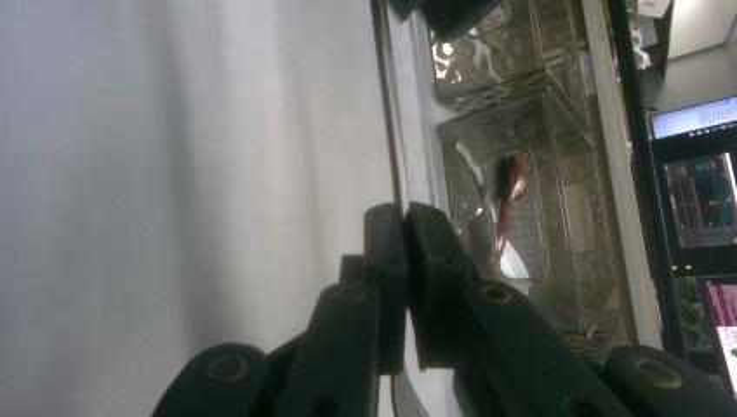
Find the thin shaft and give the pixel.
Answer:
(390, 113)

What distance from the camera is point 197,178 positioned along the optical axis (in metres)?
0.12

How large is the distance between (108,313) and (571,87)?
0.52 m

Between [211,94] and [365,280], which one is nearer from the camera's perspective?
[365,280]

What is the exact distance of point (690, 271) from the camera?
1.60m

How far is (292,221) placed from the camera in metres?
0.15

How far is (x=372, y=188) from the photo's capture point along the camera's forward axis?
0.658 feet

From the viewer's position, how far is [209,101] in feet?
0.43

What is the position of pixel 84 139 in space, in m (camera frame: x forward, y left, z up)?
(0.099, 0.075, 0.018)

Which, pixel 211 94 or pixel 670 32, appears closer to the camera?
pixel 211 94

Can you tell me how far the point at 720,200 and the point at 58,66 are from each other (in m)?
2.11

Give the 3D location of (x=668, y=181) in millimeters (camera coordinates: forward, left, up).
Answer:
(1659, -1330, 122)

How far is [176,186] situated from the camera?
0.12 metres

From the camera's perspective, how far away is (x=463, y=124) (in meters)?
0.26

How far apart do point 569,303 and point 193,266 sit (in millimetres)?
203

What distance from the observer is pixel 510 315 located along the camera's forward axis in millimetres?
65

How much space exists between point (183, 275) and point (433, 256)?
0.08 metres
